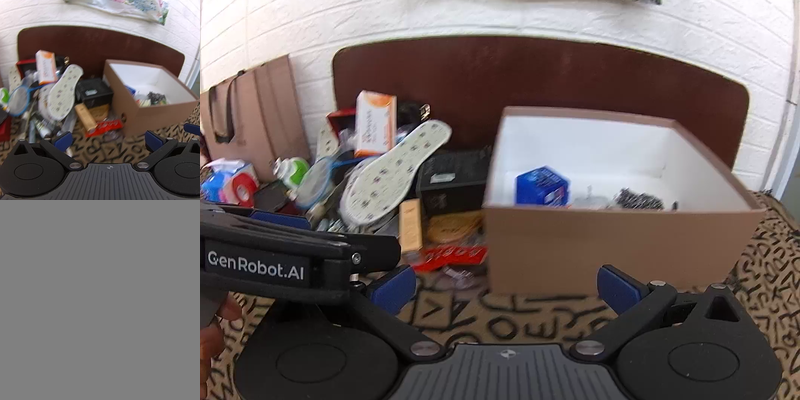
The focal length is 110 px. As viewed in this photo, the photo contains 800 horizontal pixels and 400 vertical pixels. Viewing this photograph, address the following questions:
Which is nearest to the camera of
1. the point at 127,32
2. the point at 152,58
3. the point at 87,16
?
the point at 87,16

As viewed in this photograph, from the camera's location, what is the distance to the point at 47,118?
27.9 cm

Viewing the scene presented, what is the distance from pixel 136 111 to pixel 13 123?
0.345 m

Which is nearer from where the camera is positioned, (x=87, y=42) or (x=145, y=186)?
(x=145, y=186)

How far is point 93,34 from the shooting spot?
0.387m

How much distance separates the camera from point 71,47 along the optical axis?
15.60 inches

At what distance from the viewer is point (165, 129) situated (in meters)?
0.335

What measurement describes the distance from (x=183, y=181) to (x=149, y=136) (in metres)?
0.084

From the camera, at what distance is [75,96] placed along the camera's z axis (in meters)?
0.350

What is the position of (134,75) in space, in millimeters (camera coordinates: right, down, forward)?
(153, -111, 494)

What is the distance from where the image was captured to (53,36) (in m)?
0.354

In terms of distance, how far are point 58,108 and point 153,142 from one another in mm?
244

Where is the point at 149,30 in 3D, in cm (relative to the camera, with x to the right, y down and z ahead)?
(23.1, -33.6, 44.0)

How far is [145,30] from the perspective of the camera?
43.6 centimetres

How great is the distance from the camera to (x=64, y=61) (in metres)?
0.407

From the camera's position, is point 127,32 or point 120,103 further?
point 127,32

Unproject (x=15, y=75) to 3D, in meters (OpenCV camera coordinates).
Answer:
(-0.350, -0.103, 0.372)

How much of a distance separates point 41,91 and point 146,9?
503 mm

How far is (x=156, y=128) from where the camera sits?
1.053 ft

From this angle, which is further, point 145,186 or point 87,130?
point 87,130

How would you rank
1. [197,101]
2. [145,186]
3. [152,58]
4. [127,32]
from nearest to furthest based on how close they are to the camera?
[145,186] → [197,101] → [127,32] → [152,58]

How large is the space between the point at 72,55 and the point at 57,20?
16.1 cm

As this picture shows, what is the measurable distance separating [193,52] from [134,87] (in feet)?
1.934
